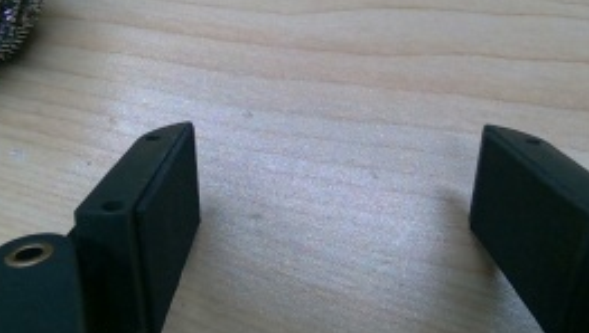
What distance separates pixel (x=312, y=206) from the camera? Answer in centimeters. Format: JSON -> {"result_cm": 10.9}
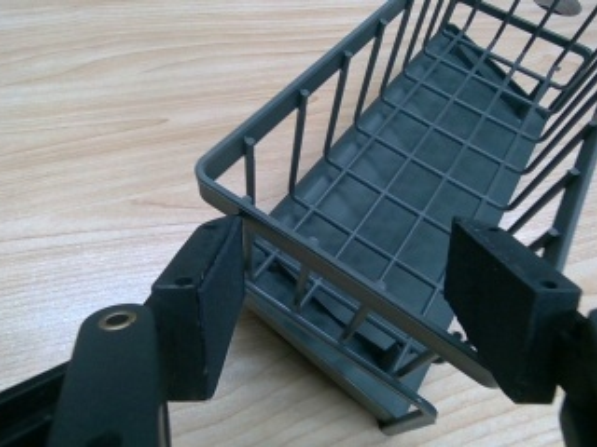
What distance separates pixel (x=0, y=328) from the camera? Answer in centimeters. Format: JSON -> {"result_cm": 17.7}
